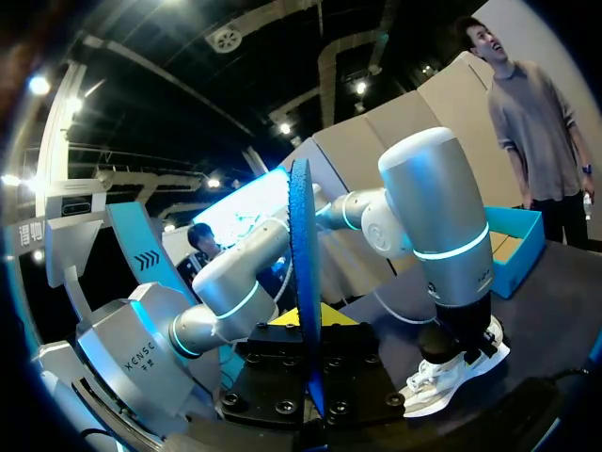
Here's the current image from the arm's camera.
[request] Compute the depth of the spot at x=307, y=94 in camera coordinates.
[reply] Its depth is about 4477 millimetres.
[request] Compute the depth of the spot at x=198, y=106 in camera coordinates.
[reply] Its depth is about 3210 millimetres.
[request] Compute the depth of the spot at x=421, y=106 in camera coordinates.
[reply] Its depth is about 1729 millimetres.
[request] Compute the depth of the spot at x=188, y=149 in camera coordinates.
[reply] Its depth is about 4182 millimetres.
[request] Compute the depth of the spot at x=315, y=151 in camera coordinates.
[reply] Its depth is about 1792 millimetres.
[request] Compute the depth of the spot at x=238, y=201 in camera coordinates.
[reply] Its depth is about 1762 millimetres.
